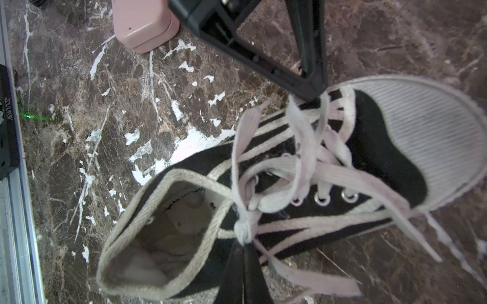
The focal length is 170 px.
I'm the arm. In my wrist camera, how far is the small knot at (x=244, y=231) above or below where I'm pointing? Up by 0.5 inches
